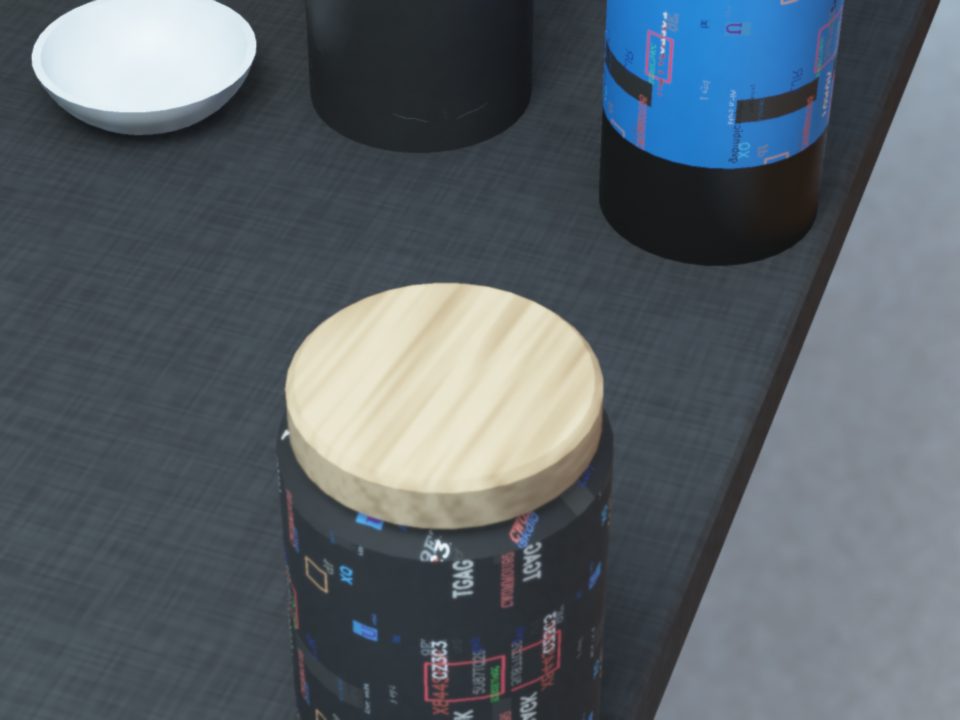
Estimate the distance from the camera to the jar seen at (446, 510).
In this image, the depth of the jar seen at (446, 510) is roughly 493 millimeters.

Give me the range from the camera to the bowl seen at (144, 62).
Along the camera's viewing axis, the bowl seen at (144, 62) is 832 millimeters out.

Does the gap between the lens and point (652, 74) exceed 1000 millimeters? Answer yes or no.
No

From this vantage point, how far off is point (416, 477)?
Point (416, 477) sits 490 millimeters from the camera.

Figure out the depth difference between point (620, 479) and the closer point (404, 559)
Measured from the camera, point (620, 479) sits behind point (404, 559) by 167 millimeters.

